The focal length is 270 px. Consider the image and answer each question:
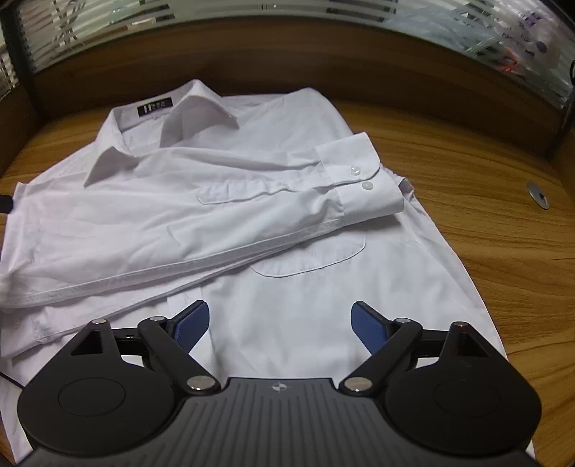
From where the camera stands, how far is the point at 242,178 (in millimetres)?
234

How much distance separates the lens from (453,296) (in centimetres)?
19.1

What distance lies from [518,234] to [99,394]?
1.259 ft

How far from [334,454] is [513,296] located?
27.4 centimetres

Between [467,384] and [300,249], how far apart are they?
166 millimetres

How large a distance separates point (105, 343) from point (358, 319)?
0.362ft

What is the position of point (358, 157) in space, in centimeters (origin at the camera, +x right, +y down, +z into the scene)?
(6.4, -8.5, 23.7)

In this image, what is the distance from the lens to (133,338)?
0.262 feet

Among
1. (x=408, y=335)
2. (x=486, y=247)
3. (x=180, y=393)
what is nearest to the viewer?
(x=180, y=393)

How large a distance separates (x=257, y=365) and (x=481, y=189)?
329 mm

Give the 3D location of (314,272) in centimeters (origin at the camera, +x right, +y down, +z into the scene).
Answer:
(1.8, 1.9, 19.8)

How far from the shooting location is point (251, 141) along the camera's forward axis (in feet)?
0.85

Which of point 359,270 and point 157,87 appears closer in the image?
point 359,270

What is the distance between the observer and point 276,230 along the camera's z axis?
8.05 inches

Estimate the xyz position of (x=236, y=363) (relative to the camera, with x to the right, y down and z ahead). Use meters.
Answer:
(-0.036, 0.078, 0.165)

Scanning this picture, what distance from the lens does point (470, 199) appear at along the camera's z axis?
0.867ft

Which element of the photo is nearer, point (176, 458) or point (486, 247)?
point (176, 458)

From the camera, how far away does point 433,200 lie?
258 mm

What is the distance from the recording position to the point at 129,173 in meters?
0.23

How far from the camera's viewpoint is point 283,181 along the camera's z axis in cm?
23.5

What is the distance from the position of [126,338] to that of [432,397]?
97mm

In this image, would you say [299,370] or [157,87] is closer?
[299,370]

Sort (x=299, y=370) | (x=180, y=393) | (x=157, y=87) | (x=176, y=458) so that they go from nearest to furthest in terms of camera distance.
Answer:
(x=176, y=458) → (x=180, y=393) → (x=299, y=370) → (x=157, y=87)
